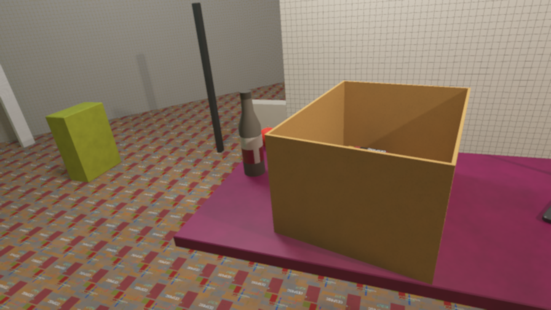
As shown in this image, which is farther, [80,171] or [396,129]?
[80,171]

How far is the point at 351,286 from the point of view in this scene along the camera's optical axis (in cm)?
131.5

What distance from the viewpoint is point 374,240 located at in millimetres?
542

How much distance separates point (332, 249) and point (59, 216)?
1.952 m

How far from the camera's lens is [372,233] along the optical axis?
1.767 feet

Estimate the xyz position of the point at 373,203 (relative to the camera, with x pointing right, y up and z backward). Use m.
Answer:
(0.157, -0.077, -0.513)

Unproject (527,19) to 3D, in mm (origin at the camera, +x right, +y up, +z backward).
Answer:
(778, 417, -991)

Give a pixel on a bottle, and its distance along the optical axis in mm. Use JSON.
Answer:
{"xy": [250, 137], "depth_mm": 829}

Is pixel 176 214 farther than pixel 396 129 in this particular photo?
Yes

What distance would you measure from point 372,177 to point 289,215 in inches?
7.75

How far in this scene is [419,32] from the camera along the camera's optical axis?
43.30 inches

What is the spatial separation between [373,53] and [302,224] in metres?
0.817

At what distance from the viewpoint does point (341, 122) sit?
90.1 centimetres

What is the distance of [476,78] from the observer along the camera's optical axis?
3.625 feet

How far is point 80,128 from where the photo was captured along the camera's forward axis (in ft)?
7.197

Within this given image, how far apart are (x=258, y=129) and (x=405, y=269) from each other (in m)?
0.472

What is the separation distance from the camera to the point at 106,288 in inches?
55.20

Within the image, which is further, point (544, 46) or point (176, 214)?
point (176, 214)
